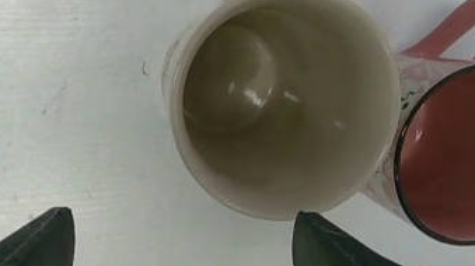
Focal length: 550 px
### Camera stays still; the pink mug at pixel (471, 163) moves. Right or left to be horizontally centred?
Left

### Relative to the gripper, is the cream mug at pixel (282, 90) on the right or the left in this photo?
Right

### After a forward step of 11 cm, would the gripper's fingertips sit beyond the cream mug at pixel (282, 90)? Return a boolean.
False

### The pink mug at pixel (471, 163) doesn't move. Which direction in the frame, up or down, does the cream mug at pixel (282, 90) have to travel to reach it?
Down

